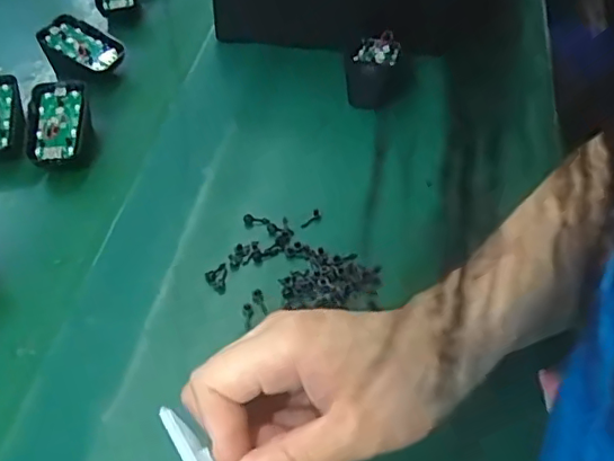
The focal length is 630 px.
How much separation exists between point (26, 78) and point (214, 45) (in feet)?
0.56

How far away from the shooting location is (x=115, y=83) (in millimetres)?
533

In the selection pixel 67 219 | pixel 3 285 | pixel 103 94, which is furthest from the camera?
pixel 103 94

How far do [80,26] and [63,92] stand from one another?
0.10 meters

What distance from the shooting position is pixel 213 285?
0.39 m

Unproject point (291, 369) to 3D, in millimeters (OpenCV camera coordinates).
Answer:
(-7, 51, 229)

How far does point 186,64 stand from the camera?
0.56 meters

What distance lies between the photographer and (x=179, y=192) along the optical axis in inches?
17.81

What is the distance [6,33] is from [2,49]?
1.22 inches

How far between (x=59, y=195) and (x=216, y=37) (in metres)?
0.21

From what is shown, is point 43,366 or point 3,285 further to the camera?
point 3,285

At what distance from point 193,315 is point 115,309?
4.9cm

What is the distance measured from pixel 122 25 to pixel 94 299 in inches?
12.25

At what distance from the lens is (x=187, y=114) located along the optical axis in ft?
1.70

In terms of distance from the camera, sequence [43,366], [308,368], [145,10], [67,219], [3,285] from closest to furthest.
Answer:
[308,368] < [43,366] < [3,285] < [67,219] < [145,10]

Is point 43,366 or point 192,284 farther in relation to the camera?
point 192,284

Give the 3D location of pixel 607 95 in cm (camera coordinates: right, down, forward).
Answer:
(26.6, -12.0, 59.9)

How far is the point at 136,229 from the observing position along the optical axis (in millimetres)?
424

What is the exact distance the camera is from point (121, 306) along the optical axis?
377mm

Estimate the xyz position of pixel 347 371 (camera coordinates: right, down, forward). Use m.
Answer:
(0.014, 0.052, 0.232)

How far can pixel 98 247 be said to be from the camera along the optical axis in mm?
412

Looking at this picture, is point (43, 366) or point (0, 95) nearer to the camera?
point (43, 366)

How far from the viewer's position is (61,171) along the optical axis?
455mm
